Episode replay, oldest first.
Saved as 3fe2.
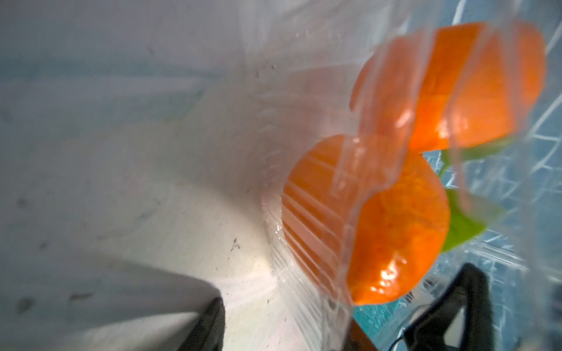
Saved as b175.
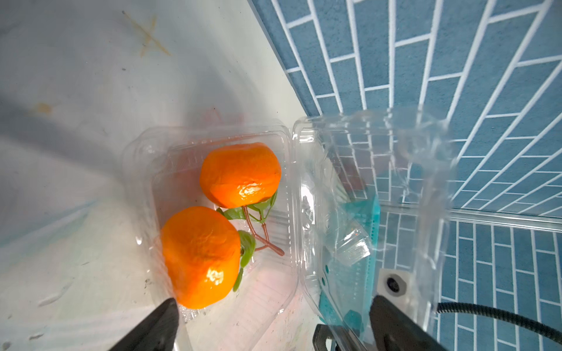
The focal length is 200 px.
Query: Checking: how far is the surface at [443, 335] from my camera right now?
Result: Roughly 606 millimeters
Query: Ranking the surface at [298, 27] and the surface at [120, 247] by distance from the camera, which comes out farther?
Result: The surface at [298, 27]
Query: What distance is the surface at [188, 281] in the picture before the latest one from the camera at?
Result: Roughly 76 millimeters
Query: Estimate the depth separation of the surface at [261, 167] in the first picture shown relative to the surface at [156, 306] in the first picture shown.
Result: Roughly 23 millimeters
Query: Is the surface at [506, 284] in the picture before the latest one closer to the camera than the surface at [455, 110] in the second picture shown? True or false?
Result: False
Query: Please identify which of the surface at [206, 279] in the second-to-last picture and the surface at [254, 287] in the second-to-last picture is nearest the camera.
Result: The surface at [206, 279] in the second-to-last picture
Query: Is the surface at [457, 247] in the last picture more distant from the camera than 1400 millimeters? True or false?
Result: False
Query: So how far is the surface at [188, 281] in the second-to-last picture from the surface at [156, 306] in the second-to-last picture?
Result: Roughly 12 millimeters
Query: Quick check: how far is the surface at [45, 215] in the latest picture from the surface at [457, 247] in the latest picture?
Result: Roughly 931 millimeters
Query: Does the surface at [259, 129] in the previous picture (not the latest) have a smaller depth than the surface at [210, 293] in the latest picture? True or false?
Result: True
